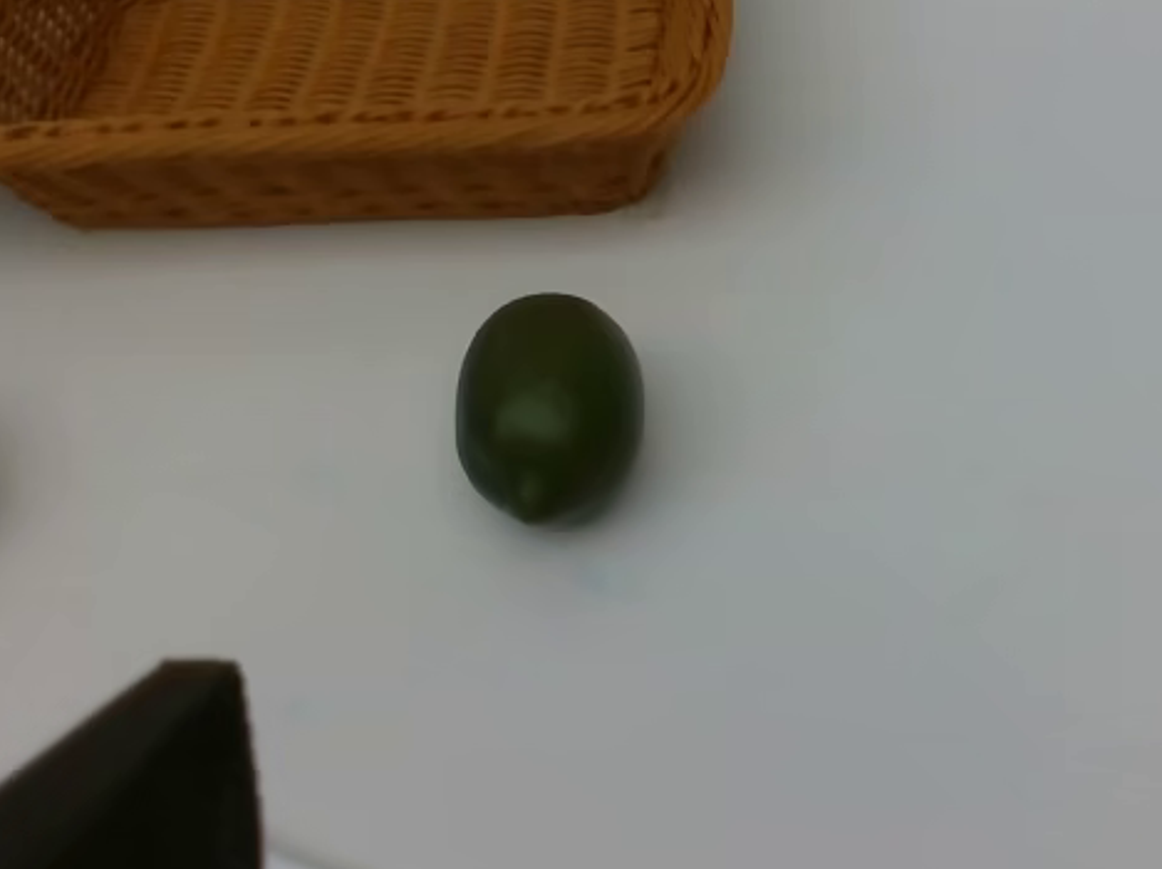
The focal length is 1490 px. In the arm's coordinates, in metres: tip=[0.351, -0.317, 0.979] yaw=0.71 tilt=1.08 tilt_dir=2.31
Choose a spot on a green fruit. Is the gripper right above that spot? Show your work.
Green fruit: pixel (548, 404)
Spot straight below the gripper: below the picture
Gap right in the picture ≈ -0.066 m
Gap up in the picture ≈ 0.201 m
Picture right, in the arm's axes = (cos(yaw), sin(yaw)) = (cos(0.71), sin(0.71)) = (0.758, 0.652)
Picture up, in the arm's axes = (-sin(yaw), cos(yaw)) = (-0.652, 0.758)
Move = gap right × picture right + gap up × picture up = -0.066 × (0.758, 0.652) + 0.201 × (-0.652, 0.758) = (-0.181, 0.109) m
Target = tip + move = (0.351, -0.317) + (-0.181, 0.109) = (0.170, -0.208) m
Distance to move = √((-0.181)² + 0.109²) = 0.211 m
Lined up (within 0.02 m)? 0.211 ≥ 0.02, so no
